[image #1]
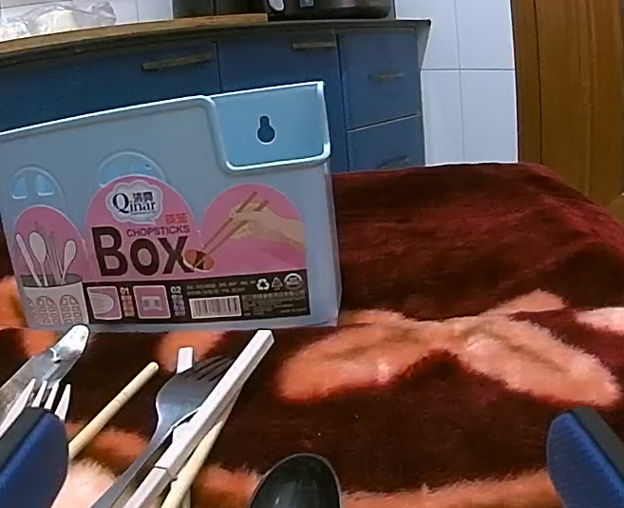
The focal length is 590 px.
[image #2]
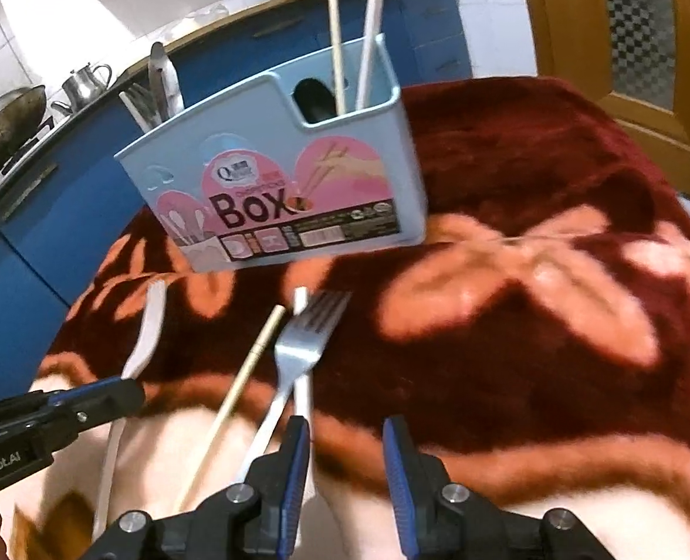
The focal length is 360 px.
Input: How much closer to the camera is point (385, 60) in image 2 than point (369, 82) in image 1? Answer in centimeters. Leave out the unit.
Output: 125.3
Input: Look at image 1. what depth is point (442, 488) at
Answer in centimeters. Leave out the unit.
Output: 16.9
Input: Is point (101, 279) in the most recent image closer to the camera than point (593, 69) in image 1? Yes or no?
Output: yes
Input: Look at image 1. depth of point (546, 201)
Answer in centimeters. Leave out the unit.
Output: 40.7
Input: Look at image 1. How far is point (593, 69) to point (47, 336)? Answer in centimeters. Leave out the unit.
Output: 143.3
